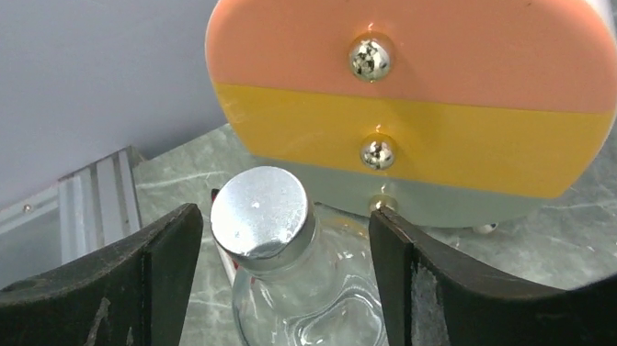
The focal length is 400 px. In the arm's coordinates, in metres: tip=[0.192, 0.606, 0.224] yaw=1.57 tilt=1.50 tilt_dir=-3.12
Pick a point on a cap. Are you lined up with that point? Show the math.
Cap: at (262, 217)
Spot straight below the gripper: (285, 216)
Offset right in the image ≈ -0.002 m
Offset up in the image ≈ -0.012 m
Image right, in the arm's axes = (cos(yaw), sin(yaw)) = (cos(1.57), sin(1.57)) = (0.001, 1.000)
Image up, in the arm's axes = (-sin(yaw), cos(yaw)) = (-1.000, 0.001)
Move = offset right × image right + offset up × image up = -0.002 × (0.001, 1.000) + (-0.012) × (-1.000, 0.001) = (0.012, -0.002) m
Target = tip + move = (0.192, 0.606) + (0.012, -0.002) = (0.204, 0.604) m
Length of the move = √(0.012² + (-0.002)²) = 0.012 m
Lined up (within 0.02 m)? 0.012 < 0.02, so yes
